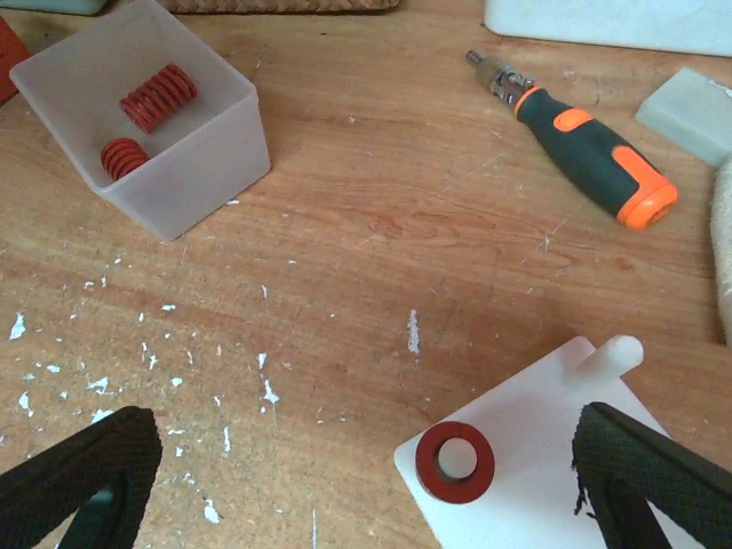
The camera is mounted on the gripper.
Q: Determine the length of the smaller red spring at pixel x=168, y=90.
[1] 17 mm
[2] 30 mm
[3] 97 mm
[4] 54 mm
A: [4] 54 mm
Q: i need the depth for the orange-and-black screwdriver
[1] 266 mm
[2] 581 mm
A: [1] 266 mm
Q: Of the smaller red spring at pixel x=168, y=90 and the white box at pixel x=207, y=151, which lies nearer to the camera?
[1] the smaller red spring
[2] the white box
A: [2] the white box
